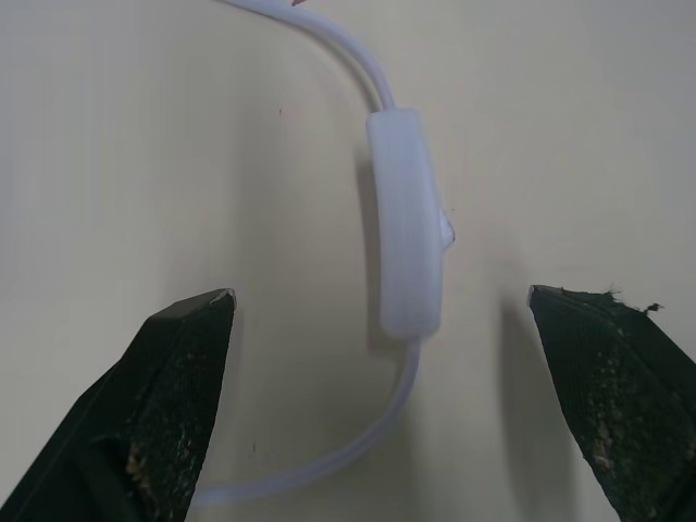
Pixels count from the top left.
Query: which one closer to camera, the switch near (407, 224) or point (221, 174)?
Result: the switch near (407, 224)
Query: distance camera point (305, 49)
Result: 6.0 inches
Query: Measure the straight-line distance from point (221, 174) to the switch near (407, 224).
Result: 2.8 inches
Query: Which sits in front relative to the camera, point (320, 309) or point (258, 92)?
Result: point (320, 309)
Query: What's the depth of point (398, 122) in this frame?
Result: 4.2 inches
Query: In terms of distance to the camera, which is greater: point (595, 360) or point (338, 352)?
Result: point (338, 352)
